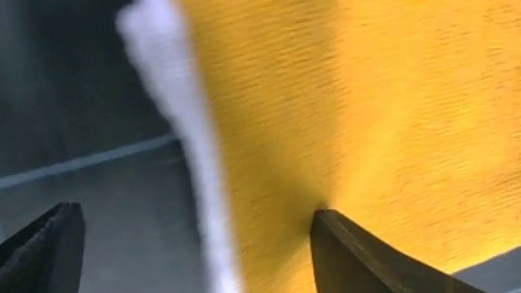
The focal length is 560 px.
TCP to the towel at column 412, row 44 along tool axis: 3.2 cm
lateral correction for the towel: right
